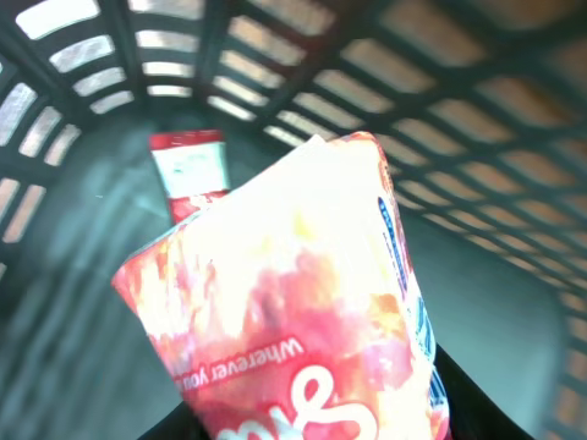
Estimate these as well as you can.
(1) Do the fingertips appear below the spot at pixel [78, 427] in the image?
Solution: no
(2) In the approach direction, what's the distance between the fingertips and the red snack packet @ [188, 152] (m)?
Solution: roughly 0.131m
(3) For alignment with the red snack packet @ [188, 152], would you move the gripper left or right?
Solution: left
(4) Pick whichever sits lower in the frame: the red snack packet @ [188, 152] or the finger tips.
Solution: the finger tips
